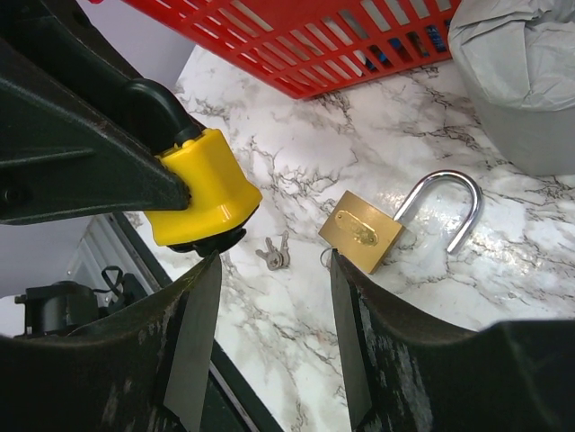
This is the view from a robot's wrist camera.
> Where along the depth axis is the point at 471,157, counting from the camera?
Maybe 28.4 cm.
> Tell me the distance from the viewpoint to the point at 132,268.
Around 54.3 cm.
> Is the point at 41,40 further away from the camera than the point at 544,307? Write 1 for yes and 0 for no.
0
> How far away from the viewer does the point at 314,198 sit?
36.9 cm or so.
